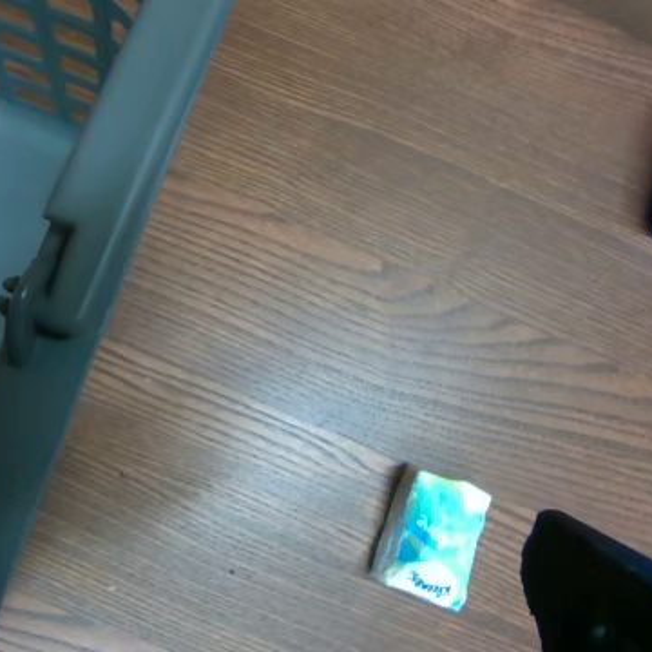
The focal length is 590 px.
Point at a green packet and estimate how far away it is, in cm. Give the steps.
Position in the image: (433, 526)
Opposite edges: (415, 595), (448, 480)
Size in the image = √((448 − 415)² + (595 − 480)²) = 120 px
Physical size ≈ 7.1 cm
Distance from the camera = focal length × physical size ÷ size in the image = 590 × 7.1 ÷ 120 = 34.9 cm
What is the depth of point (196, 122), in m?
0.41
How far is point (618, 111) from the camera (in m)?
0.44
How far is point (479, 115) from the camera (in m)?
0.43
